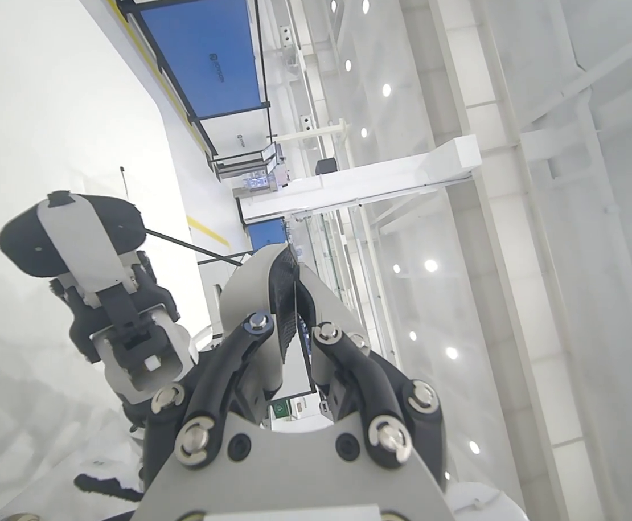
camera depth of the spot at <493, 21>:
2.66 m
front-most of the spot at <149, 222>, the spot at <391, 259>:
The spot at <149, 222>
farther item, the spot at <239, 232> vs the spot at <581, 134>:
The spot at <239, 232>
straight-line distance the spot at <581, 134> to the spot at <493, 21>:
1.42 m
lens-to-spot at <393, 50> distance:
3.49 m
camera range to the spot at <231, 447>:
0.06 m
